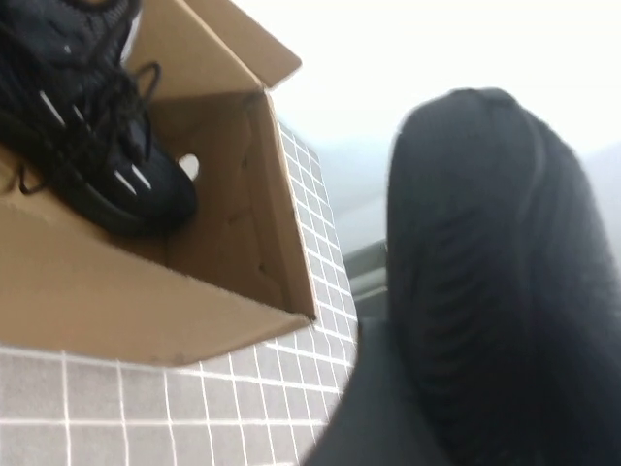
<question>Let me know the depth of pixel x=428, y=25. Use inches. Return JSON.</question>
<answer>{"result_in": 31.4}</answer>
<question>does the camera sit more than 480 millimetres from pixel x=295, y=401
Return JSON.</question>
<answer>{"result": true}</answer>
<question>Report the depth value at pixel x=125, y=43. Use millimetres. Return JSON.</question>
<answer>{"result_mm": 345}</answer>
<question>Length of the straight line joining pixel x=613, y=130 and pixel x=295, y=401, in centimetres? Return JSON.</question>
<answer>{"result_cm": 89.4}</answer>
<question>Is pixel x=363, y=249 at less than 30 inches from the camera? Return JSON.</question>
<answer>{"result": false}</answer>
